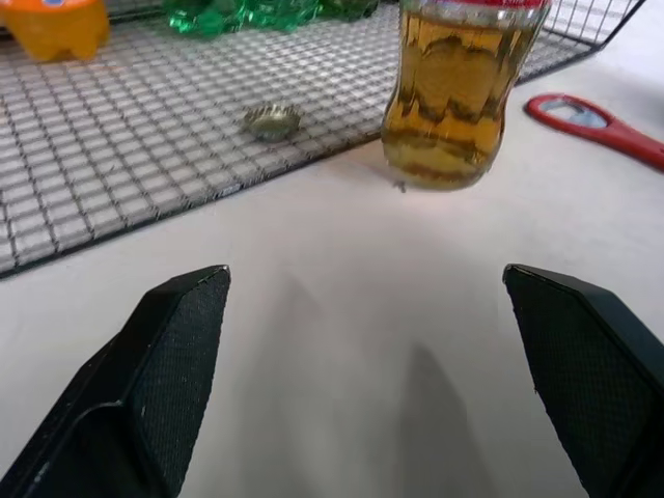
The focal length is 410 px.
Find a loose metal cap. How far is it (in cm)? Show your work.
Position in the image: (272, 121)
Endpoints: (243, 123), (299, 123)
Size in pixels = 299 - 243 = 56 px
Actual size ≈ 2.8 cm
Distance from the camera = focal length * actual size / size in pixels = 410 * 2.8 / 56 = 20.5 cm
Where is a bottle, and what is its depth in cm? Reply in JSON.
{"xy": [464, 87], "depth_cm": 16.0}
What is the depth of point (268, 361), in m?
0.115
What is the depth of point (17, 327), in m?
0.118
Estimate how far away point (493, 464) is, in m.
0.096
